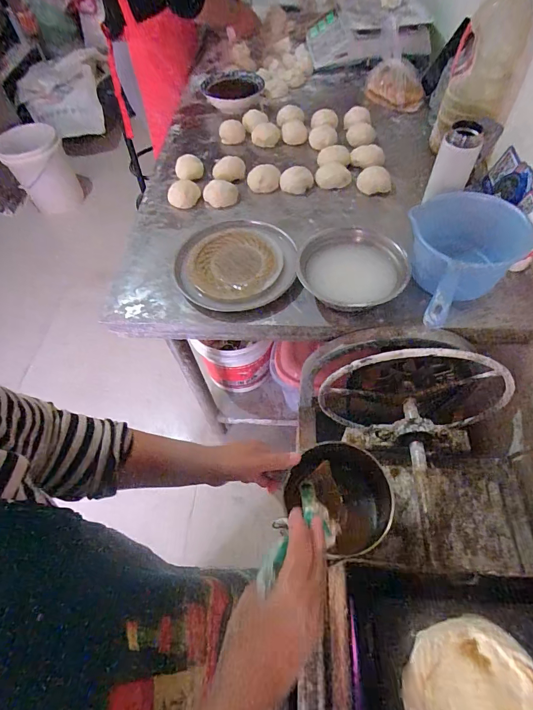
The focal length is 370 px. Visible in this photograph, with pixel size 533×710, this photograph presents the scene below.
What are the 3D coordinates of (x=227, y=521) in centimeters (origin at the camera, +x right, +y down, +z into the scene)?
(-13.7, 58.7, 130.2)

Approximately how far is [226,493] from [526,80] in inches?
54.49

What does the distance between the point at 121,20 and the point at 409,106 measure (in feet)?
2.924

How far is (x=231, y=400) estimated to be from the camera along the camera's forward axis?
1259 millimetres

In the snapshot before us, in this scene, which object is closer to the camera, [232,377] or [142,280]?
[142,280]

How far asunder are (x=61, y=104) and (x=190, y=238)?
5.713 ft

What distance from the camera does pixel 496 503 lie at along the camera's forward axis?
591 mm

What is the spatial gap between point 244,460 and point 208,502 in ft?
3.148

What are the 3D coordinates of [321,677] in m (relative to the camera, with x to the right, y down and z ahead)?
(0.073, 0.424, 0.487)

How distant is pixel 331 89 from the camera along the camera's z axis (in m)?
1.153

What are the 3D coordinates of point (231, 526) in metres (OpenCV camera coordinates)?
(-0.123, 0.601, 1.299)

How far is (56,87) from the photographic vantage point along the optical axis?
1.824 meters

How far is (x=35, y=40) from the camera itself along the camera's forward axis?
1.700 m

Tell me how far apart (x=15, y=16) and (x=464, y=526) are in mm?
2597

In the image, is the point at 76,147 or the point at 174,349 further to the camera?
the point at 76,147

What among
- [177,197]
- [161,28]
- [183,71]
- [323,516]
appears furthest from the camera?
[183,71]

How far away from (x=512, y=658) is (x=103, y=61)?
2292mm

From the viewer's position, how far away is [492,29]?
0.816 meters

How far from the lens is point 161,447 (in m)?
0.447

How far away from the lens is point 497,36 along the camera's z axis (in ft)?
2.707

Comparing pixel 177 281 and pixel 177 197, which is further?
pixel 177 197

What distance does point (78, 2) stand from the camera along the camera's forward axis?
1545 millimetres

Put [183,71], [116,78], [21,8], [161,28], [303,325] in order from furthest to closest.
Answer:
1. [21,8]
2. [116,78]
3. [183,71]
4. [161,28]
5. [303,325]
